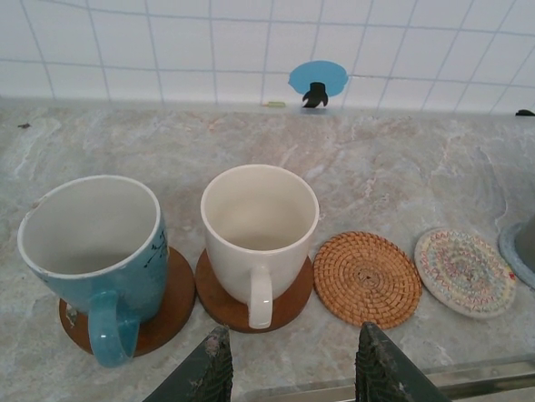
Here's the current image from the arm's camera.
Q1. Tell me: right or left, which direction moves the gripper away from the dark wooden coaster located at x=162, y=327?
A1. right

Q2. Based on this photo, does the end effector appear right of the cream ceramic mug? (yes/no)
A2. Yes

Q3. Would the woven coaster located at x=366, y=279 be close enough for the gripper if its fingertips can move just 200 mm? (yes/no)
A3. No

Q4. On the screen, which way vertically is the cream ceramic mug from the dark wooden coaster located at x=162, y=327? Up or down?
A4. up

